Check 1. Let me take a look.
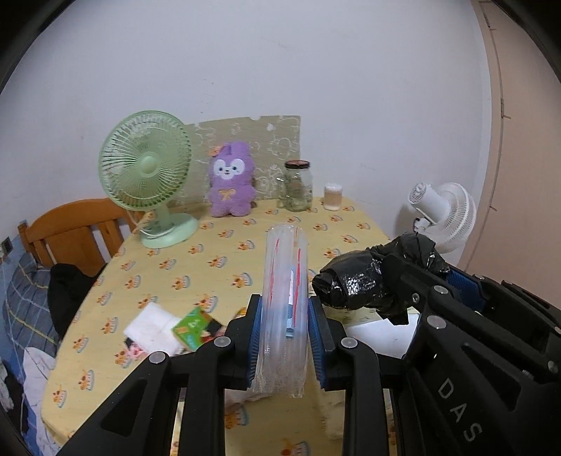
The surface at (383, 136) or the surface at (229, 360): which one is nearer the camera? the surface at (229, 360)
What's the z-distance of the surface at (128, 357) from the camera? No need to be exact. approx. 22 cm
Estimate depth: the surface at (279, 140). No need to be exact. approx. 62 cm
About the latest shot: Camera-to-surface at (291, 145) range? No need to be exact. approx. 63 cm
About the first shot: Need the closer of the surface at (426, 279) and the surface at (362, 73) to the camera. the surface at (426, 279)
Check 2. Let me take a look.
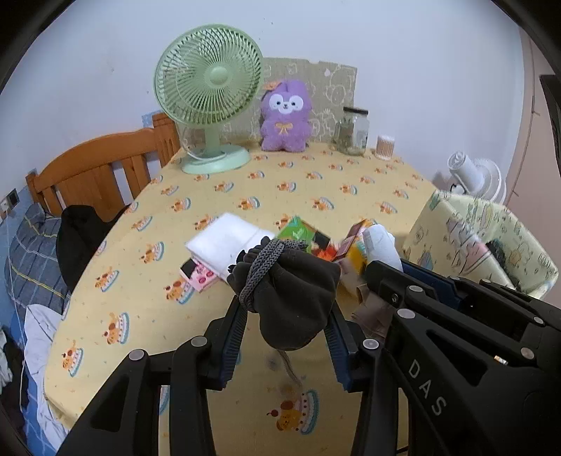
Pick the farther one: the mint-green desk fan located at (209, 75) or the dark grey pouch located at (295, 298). the mint-green desk fan
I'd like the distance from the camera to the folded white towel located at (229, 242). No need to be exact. approx. 22 cm
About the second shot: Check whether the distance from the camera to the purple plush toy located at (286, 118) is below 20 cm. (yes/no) no
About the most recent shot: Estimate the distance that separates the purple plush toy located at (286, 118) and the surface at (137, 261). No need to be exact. approx. 48 cm
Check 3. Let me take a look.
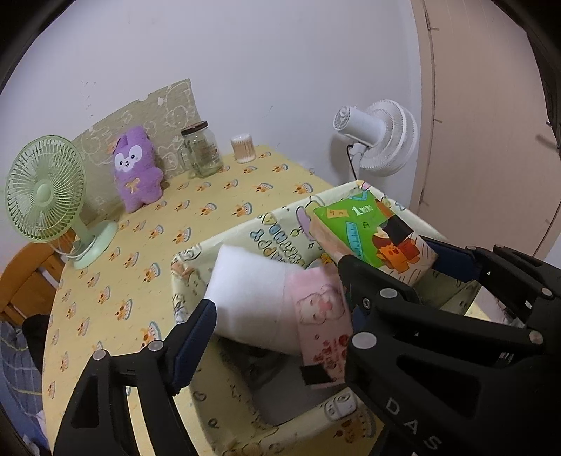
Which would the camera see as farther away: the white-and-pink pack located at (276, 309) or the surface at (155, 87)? the surface at (155, 87)
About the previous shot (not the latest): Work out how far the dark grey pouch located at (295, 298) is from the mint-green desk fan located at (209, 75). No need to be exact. approx. 38 cm
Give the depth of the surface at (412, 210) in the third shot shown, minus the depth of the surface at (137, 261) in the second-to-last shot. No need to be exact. 96 cm
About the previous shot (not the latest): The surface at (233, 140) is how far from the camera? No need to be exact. approx. 60 cm
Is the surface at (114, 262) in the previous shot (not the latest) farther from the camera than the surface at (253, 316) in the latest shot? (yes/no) yes
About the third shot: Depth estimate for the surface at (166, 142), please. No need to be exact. approx. 51 cm
